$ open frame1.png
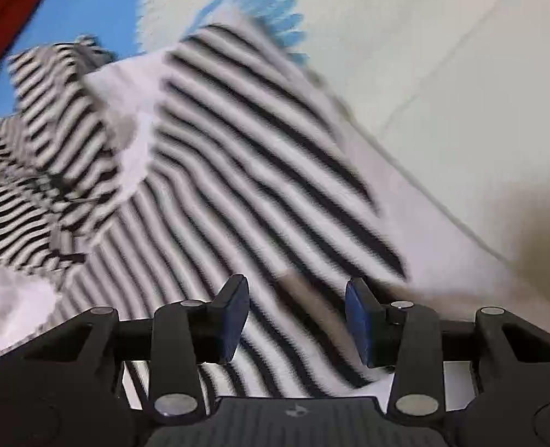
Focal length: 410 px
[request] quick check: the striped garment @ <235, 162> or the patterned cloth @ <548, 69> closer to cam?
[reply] the patterned cloth
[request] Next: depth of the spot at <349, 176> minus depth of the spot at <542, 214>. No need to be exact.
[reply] 5 cm
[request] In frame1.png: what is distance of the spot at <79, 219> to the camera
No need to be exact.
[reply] 31 cm
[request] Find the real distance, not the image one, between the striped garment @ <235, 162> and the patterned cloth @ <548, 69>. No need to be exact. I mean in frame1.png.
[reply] 18 cm
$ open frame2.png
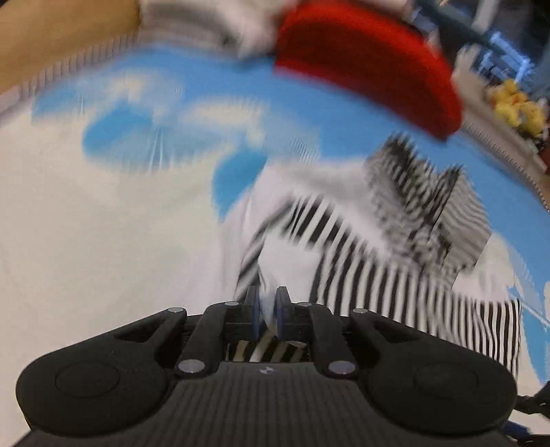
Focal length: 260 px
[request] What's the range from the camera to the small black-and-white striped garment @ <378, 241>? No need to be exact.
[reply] 30 cm
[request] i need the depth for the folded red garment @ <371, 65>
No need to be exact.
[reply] 52 cm
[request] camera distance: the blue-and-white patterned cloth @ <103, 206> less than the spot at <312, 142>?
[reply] yes
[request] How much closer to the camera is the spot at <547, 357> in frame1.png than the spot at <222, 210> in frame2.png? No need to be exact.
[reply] 22 cm
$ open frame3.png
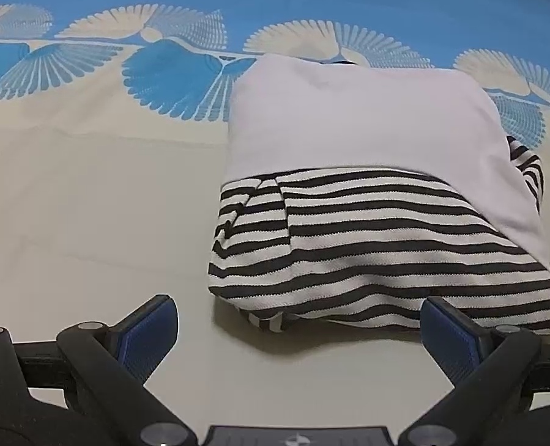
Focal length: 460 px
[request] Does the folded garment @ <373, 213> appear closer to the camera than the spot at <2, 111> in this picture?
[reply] yes
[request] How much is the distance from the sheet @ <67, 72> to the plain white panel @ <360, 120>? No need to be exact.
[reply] 39 cm
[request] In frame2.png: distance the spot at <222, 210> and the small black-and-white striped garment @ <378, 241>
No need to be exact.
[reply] 20 cm
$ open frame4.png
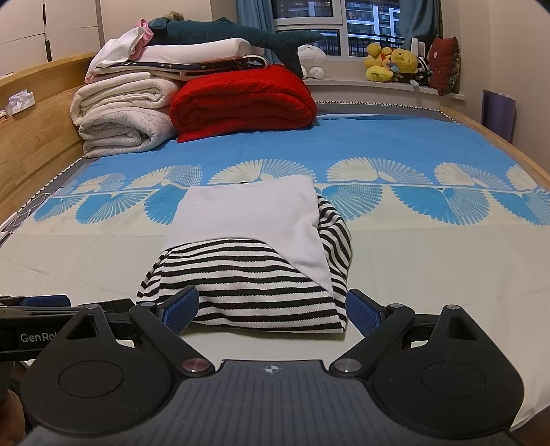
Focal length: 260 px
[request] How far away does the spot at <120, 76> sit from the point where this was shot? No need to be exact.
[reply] 84 cm
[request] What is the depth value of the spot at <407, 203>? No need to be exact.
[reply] 49 cm
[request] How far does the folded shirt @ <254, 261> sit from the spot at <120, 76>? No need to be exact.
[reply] 112 cm
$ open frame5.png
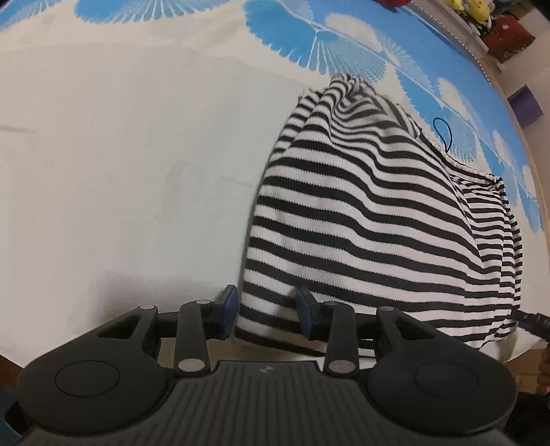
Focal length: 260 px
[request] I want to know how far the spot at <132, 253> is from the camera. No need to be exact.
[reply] 16 cm
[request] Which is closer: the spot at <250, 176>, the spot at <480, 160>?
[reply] the spot at <250, 176>
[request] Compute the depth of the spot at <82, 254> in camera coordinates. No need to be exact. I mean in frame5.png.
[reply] 14 cm
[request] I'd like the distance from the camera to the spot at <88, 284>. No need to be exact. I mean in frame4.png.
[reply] 37 cm
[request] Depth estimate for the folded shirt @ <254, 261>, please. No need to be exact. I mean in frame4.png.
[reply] 31 cm
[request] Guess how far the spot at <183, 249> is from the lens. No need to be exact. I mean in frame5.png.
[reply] 17 cm
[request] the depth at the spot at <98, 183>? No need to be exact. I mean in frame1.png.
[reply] 31 cm
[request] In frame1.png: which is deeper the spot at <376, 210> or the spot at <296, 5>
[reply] the spot at <296, 5>
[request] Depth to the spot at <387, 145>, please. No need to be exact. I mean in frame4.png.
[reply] 75 cm
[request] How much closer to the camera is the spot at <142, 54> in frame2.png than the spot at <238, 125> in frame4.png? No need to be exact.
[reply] 32 cm
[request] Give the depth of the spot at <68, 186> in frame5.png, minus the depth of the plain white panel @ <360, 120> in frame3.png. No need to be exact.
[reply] -21 cm
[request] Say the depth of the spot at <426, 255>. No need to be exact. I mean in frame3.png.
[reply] 28 cm
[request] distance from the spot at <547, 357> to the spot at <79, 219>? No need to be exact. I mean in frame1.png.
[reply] 33 cm
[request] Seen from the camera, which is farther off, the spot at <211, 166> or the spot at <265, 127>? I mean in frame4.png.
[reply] the spot at <265, 127>
